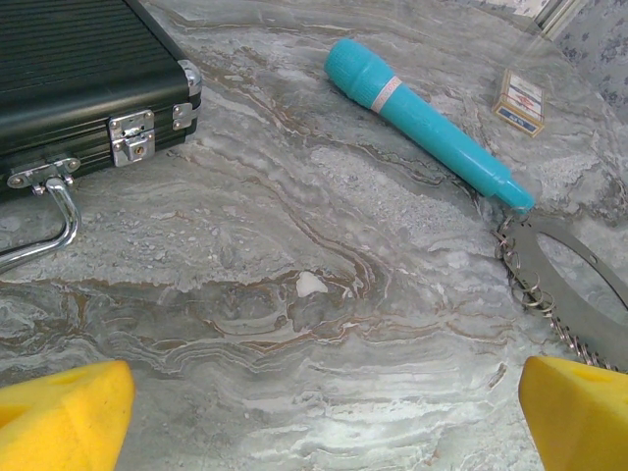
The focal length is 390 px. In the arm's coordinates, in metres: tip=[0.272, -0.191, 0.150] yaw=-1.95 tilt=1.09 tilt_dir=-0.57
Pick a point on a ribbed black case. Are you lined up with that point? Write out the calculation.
Ribbed black case: pixel (85, 63)
Where the gripper would land if lowered straight down: (236, 444)
Gap right in the picture: about -0.117 m
Gap up in the picture: about 0.174 m
Picture right, in the arm's axes = (cos(yaw), sin(yaw)) = (cos(-1.95), sin(-1.95)) = (-0.370, -0.929)
Picture up, in the arm's axes = (-sin(yaw), cos(yaw)) = (0.929, -0.370)
Move = gap right * picture right + gap up * picture up = -0.117 * (-0.370, -0.929) + 0.174 * (0.929, -0.370) = (0.205, 0.044) m
Target = tip + move = (0.272, -0.191) + (0.205, 0.044) = (0.477, -0.147) m
Distance to move = sqrt(0.205^2 + 0.044^2) = 0.210 m
Lined up (within 0.02 m)? 0.210 >= 0.02, so no
